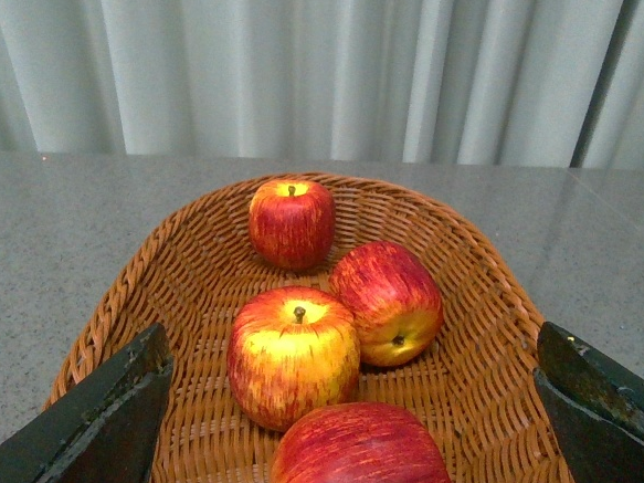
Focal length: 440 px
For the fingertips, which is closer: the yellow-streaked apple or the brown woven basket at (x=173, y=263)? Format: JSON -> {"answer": "yellow-streaked apple"}
